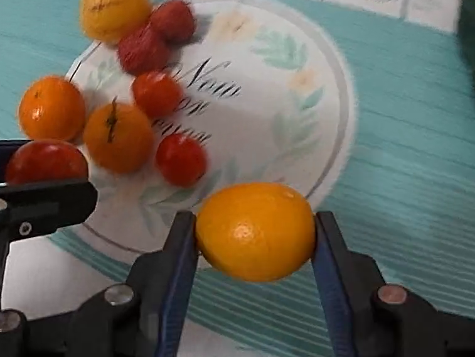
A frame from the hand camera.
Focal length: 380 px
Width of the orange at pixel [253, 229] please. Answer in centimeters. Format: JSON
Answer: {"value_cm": 3.5}
